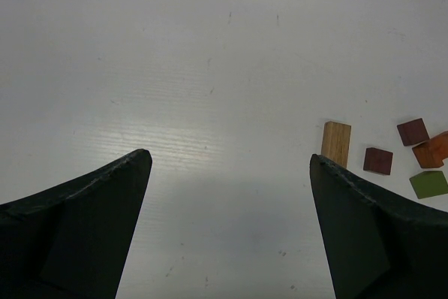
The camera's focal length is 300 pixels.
The side offset from the fingertips to the dark red block at (377, 162) works out to 0.18 m right.
Counting only the direction the gripper points, the dark red block at (377, 162) is ahead of the jaw tips by 0.12 m.
